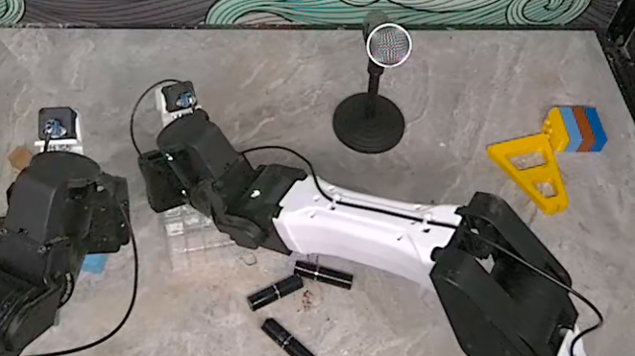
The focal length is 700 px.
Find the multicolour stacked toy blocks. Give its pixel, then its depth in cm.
(584, 130), 106.1 cm
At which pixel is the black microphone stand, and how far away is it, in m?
(369, 122), 1.092 m
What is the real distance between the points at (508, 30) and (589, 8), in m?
0.15
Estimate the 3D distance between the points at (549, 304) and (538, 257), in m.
0.04
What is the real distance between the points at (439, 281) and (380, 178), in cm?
52.2
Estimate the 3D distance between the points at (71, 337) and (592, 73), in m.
0.92
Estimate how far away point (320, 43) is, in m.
1.23
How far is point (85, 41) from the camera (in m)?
1.23
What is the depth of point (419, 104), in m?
1.13
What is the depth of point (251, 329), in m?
0.89
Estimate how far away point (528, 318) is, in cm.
55.7
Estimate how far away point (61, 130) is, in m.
0.65
